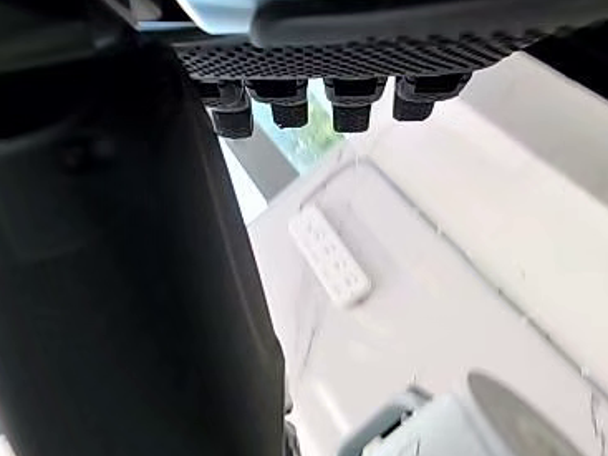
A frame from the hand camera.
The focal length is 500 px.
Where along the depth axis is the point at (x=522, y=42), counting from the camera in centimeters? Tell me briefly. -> Maybe 6.9 cm.
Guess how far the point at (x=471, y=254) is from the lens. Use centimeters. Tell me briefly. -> Around 60.7 cm.
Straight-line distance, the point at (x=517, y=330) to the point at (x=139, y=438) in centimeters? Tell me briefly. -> Around 70.9 cm.
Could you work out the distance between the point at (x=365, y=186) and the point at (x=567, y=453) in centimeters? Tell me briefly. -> Looks like 85.3 cm.
